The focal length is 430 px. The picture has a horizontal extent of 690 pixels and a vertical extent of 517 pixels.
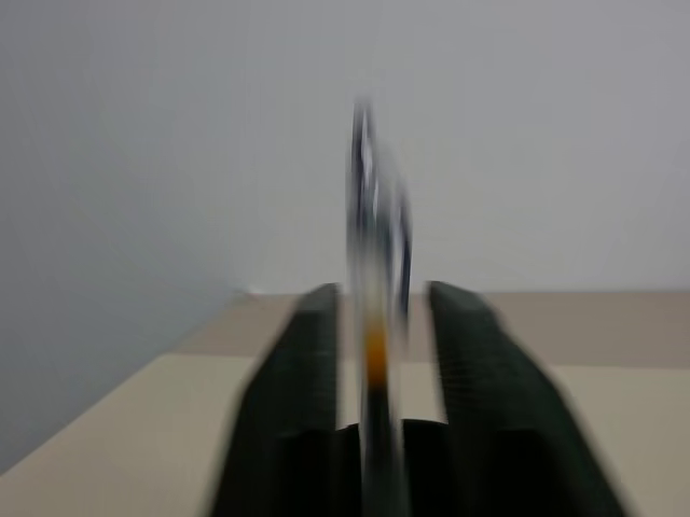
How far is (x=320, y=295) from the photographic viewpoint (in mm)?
93

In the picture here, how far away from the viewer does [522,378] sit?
6.5 cm

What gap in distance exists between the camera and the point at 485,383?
0.064 metres

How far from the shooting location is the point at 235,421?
6.7cm

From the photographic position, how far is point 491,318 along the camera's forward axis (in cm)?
7.8

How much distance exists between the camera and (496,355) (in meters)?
0.068

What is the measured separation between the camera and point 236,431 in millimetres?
66

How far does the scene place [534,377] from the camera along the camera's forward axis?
0.067 metres
